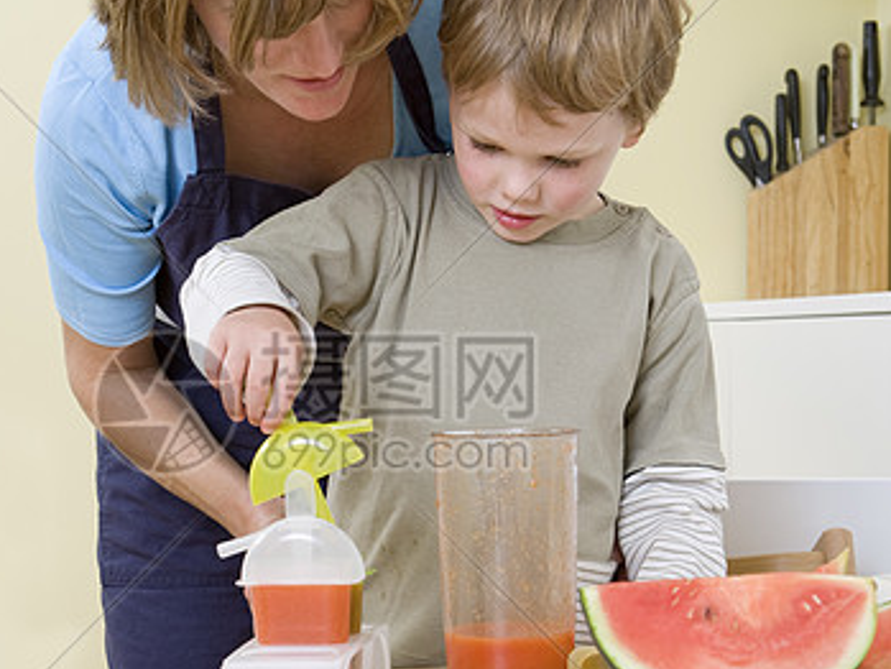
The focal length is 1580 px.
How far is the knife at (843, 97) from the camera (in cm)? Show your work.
Edges: (841, 42), (841, 137)
Actual span across the line of sight ≈ 17.8 cm
Span in the image = 137 - 42 = 95 px
Depth = focal length * actual span / span in the image = 1580 * 17.8 / 95 = 296.0 cm
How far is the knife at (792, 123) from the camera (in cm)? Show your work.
Edges: (791, 68), (797, 164)
Actual span across the line of sight ≈ 18.5 cm
Span in the image = sqrt((797 - 791)^2 + (164 - 68)^2) = 96 px
Depth = focal length * actual span / span in the image = 1580 * 18.5 / 96 = 304.5 cm
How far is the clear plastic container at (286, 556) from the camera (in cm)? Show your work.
Edges: (286, 481), (348, 642)
Actual span across the line of sight ≈ 11.4 cm
Span in the image = sqrt((348 - 286)^2 + (642 - 481)^2) = 173 px
Depth = focal length * actual span / span in the image = 1580 * 11.4 / 173 = 104.1 cm
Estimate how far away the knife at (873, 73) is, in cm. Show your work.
Edges: (872, 21), (871, 124)
Actual span across the line of sight ≈ 19.3 cm
Span in the image = sqrt((872 - 871)^2 + (124 - 21)^2) = 103 px
Depth = focal length * actual span / span in the image = 1580 * 19.3 / 103 = 296.1 cm
